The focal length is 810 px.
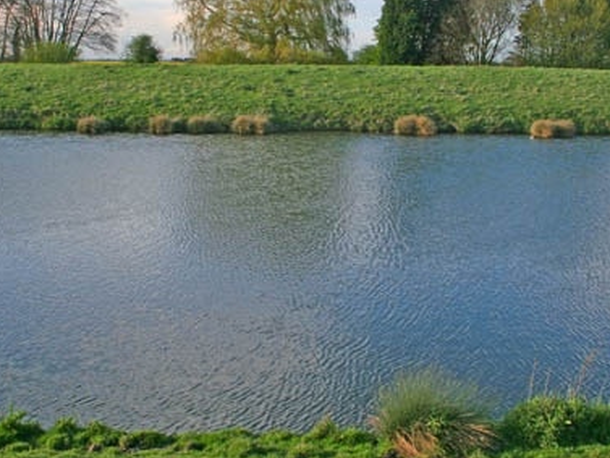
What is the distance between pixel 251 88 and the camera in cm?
3717

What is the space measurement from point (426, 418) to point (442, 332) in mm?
3158

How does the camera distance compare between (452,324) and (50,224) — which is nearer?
(452,324)

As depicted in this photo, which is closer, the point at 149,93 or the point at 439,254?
the point at 439,254

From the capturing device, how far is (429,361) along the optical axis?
29.6 ft

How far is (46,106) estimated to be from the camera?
111 feet

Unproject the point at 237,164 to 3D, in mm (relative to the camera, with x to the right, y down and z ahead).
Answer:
(-1984, -1907, 23795)

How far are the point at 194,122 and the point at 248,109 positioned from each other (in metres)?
3.05

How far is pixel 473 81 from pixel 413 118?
893cm

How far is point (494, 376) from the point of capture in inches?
340

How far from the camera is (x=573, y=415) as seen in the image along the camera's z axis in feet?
22.7

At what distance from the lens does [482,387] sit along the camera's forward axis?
8331 mm

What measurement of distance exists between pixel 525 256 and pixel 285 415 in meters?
6.93

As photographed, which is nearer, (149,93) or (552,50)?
(149,93)

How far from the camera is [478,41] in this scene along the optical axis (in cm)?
5435

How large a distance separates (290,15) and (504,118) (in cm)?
2061

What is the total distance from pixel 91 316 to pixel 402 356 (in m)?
4.07

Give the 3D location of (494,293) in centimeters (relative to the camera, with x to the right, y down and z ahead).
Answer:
(269, 92, 1142)

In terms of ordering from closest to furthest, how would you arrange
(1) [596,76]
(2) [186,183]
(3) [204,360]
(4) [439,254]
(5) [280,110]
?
(3) [204,360], (4) [439,254], (2) [186,183], (5) [280,110], (1) [596,76]

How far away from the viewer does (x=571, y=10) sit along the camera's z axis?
171ft

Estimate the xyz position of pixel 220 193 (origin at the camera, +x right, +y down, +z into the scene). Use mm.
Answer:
(-1975, -848, 19195)

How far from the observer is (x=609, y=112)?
33.3m

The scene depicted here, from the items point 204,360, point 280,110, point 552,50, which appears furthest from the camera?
point 552,50
